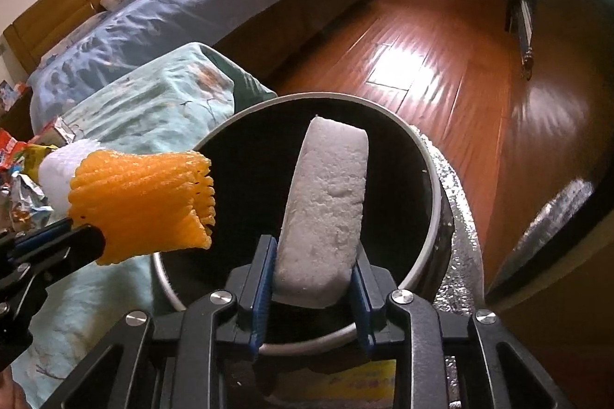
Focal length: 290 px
How wide is the white foam block located at (327, 204) from the gripper's point of view?
a. 0.27 m b. 0.13 m c. 0.03 m d. 0.06 m
Answer: c
How long would a straight line from the white foam block located at (327, 204) to the orange sleeve located at (142, 204) be?
a. 0.09 m b. 0.05 m
Answer: a
Please report the distance between the lens and the orange sleeve located at (142, 204).
a. 0.06 m b. 0.03 m c. 0.02 m d. 0.12 m
Answer: d
What's the camera depth reading for the white foam block located at (327, 204)?
a. 0.11 m b. 0.05 m c. 0.02 m
Answer: a
